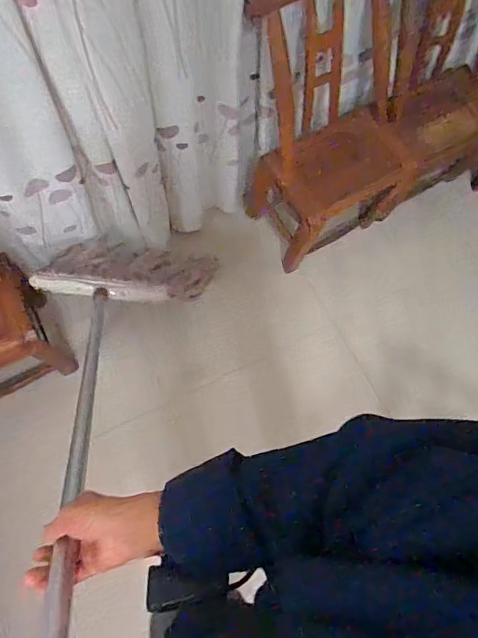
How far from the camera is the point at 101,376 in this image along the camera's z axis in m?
1.300

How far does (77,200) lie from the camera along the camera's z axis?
124.8 centimetres

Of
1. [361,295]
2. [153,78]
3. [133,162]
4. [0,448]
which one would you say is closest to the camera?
[153,78]

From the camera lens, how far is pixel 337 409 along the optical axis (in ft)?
5.243

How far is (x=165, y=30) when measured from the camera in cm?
91.0

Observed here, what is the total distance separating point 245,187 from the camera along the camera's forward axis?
1.614 m

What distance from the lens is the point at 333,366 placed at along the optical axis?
164.9 cm

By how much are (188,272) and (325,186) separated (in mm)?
608

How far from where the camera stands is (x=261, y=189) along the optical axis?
161.7cm

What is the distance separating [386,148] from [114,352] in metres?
1.112

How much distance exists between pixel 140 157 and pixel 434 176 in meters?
1.069

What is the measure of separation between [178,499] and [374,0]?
1.326 metres

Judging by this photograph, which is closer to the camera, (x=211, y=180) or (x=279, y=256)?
(x=211, y=180)

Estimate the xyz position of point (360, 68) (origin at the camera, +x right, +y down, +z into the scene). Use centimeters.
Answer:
(37.7, -78.1, 138.1)

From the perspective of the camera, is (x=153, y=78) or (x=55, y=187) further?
(x=55, y=187)

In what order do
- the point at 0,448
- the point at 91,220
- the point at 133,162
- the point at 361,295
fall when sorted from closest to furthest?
1. the point at 133,162
2. the point at 91,220
3. the point at 0,448
4. the point at 361,295

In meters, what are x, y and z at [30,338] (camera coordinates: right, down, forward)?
(-0.597, 0.055, 1.284)

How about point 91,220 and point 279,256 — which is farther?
point 279,256

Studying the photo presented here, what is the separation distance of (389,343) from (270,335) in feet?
1.451

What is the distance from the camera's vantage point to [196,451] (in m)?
1.348

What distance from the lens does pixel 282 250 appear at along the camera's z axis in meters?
1.720

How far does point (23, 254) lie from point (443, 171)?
1.461 meters

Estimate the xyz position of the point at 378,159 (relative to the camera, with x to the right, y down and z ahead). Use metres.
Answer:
(0.481, -0.548, 1.536)
